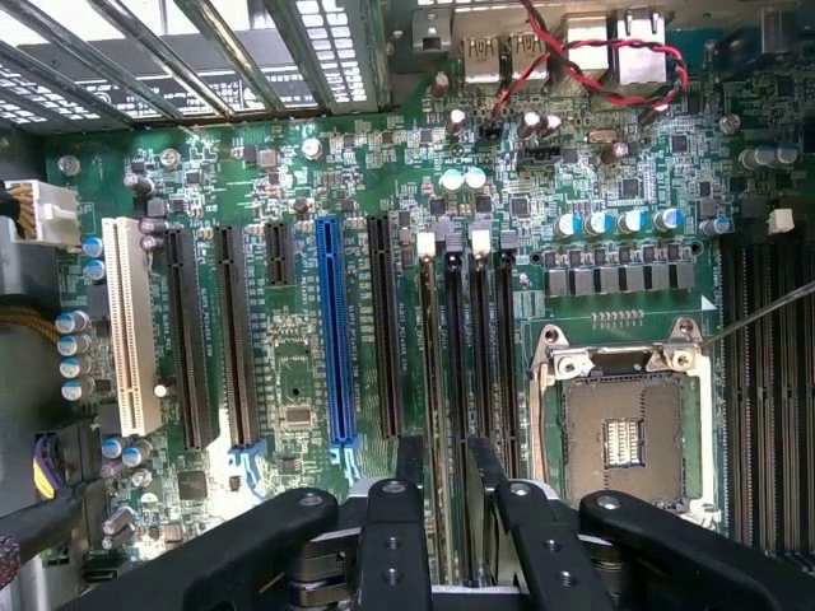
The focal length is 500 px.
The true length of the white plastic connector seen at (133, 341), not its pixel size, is 8.6 cm.
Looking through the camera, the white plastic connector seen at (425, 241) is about 19.2 cm away.
